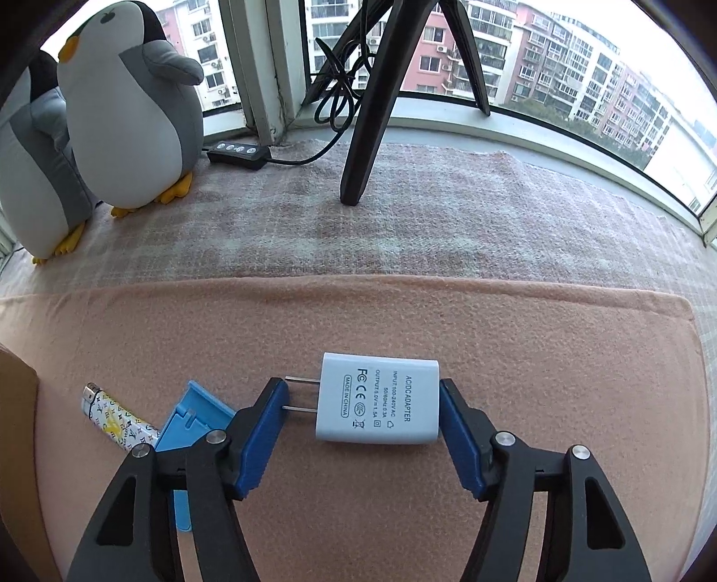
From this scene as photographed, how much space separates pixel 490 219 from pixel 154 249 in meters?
0.25

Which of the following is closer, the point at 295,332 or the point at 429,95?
the point at 295,332

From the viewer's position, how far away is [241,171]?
0.648ft

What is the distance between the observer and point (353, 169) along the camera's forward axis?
15.8cm

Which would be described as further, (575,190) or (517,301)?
(575,190)

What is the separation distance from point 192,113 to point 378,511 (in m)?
0.29

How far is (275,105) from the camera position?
0.613ft

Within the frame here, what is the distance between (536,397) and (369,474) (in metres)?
0.09

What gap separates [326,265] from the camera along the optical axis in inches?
6.01

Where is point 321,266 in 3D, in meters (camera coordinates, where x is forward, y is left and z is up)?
(0.152, 0.021, 0.025)

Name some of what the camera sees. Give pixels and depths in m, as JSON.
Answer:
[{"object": "charger", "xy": [377, 399], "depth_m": 0.099}]

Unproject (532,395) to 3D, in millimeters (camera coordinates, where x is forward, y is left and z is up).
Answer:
(120, -90, -44)

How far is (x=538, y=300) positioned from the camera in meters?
0.14

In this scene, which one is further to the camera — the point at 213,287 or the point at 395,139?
the point at 395,139

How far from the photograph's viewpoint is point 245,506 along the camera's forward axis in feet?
0.32

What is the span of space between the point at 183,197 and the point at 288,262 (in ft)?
0.44

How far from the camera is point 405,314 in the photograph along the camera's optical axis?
0.456ft

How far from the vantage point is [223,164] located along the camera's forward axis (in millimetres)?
206
